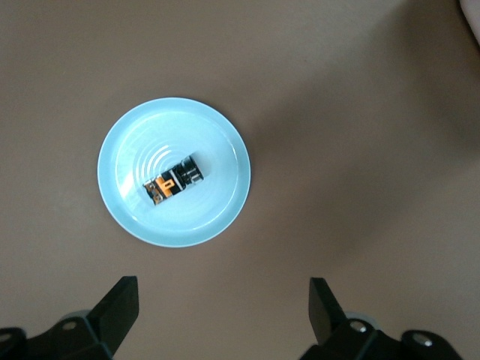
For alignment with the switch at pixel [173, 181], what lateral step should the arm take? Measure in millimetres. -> 71 mm left.
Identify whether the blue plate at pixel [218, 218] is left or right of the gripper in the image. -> Left.
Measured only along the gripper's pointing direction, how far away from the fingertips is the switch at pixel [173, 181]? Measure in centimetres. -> 18.2 cm.
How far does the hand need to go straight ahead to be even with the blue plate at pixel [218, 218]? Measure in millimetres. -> 218 mm.
